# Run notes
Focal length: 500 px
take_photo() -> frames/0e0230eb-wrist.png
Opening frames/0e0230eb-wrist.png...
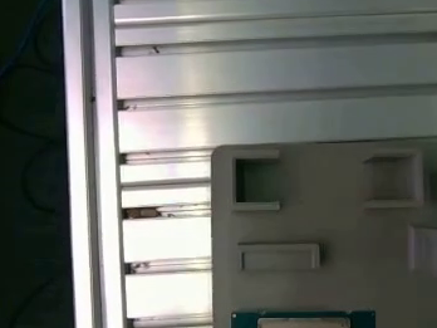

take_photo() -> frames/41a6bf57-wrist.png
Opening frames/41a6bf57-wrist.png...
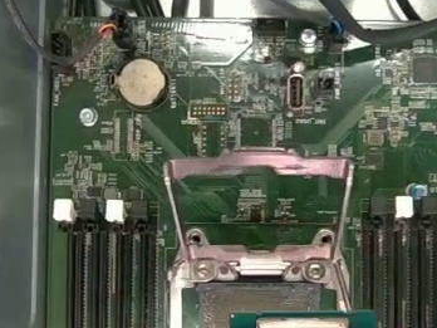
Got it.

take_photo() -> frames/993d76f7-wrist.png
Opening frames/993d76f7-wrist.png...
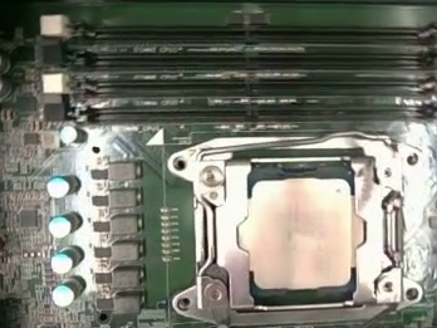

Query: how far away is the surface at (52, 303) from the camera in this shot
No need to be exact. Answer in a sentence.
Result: Along the camera's viewing axis, the surface at (52, 303) is 20 cm out.
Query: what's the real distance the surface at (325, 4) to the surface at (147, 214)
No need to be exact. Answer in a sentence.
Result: A straight line from the surface at (325, 4) to the surface at (147, 214) would be 11 cm long.
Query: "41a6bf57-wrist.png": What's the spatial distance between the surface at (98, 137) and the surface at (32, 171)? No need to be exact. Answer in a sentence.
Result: From the surface at (98, 137) to the surface at (32, 171) it is 3 cm.
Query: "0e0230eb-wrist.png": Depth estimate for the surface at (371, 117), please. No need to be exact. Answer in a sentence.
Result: The range from the camera to the surface at (371, 117) is 36 cm.
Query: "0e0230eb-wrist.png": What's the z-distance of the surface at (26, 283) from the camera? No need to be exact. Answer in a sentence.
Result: The range from the camera to the surface at (26, 283) is 121 cm.
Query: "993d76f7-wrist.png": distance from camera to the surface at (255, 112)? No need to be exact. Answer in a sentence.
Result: From the lens, the surface at (255, 112) is about 20 cm away.
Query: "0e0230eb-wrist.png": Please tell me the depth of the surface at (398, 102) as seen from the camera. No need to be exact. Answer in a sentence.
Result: The camera is separated from the surface at (398, 102) by 36 cm.
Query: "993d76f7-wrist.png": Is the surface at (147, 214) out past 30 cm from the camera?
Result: No
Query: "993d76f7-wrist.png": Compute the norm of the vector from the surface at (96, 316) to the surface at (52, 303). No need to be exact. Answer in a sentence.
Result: The surface at (52, 303) lies at a distance from the surface at (96, 316) of about 2 cm.
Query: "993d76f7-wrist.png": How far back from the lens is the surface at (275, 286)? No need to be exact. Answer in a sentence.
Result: The surface at (275, 286) appears at a camera distance of 19 cm.
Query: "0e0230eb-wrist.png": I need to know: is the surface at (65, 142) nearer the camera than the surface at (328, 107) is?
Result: No
